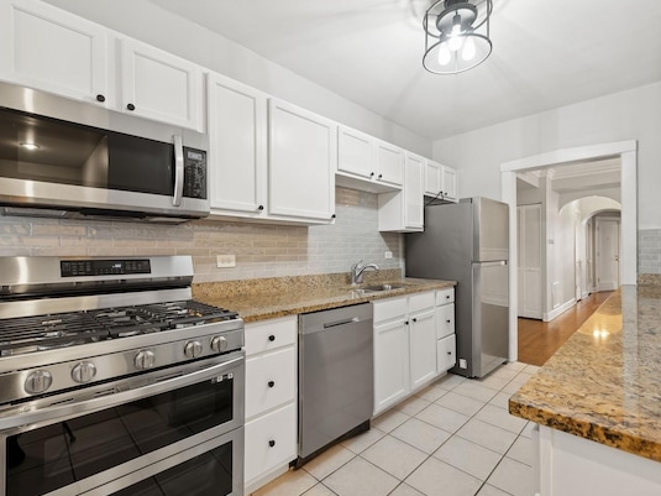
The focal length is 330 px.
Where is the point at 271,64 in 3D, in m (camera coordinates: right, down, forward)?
(-0.46, -1.42, 2.60)

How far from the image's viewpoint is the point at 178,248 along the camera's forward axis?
2.03 metres

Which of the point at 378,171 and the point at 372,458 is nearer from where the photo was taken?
the point at 372,458

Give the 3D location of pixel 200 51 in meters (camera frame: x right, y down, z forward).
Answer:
(-0.85, -1.29, 2.21)

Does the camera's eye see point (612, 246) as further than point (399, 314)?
Yes

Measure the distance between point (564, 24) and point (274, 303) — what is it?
2529 mm

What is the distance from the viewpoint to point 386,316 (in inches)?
94.5

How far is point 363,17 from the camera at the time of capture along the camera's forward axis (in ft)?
6.85

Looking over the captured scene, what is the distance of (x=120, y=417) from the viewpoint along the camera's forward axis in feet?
3.98

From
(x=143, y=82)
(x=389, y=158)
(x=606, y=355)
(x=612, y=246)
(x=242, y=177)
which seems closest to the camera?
(x=606, y=355)

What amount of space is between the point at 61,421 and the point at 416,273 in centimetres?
307

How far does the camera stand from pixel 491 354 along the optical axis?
10.6ft

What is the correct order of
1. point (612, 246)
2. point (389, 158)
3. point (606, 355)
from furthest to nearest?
point (612, 246), point (389, 158), point (606, 355)

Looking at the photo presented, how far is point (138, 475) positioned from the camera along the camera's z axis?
125 centimetres

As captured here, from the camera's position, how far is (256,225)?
241 cm

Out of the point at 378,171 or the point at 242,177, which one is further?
the point at 378,171

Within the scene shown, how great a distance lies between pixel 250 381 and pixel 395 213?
7.04ft

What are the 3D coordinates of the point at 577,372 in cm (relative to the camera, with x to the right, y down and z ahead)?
(62, 31, 82)

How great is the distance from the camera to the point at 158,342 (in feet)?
4.22

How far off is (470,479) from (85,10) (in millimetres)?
3258

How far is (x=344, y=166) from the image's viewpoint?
102 inches

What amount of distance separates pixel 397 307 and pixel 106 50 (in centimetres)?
226

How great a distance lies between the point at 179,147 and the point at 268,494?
5.99ft
